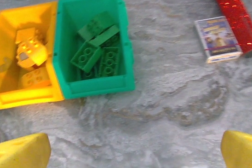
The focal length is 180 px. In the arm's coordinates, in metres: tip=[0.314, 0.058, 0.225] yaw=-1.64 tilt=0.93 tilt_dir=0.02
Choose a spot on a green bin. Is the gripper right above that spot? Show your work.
Green bin: pixel (99, 86)
Where the gripper would land: (151, 157)
Gap right in the picture ≈ -0.078 m
Gap up in the picture ≈ 0.106 m
Picture right, in the arm's axes = (cos(yaw), sin(yaw)) = (cos(-1.64), sin(-1.64)) = (-0.069, -0.998)
Picture up, in the arm's axes = (-sin(yaw), cos(yaw)) = (0.998, -0.069)
Move = gap right × picture right + gap up × picture up = -0.078 × (-0.069, -0.998) + 0.106 × (0.998, -0.069) = (0.111, 0.071) m
New position = tip + move = (0.314, 0.058) + (0.111, 0.071) = (0.425, 0.129) m
Length of the move = √(0.111² + 0.071²) = 0.132 m
Lined up (within 0.02 m)? 0.132 ≥ 0.02, so no
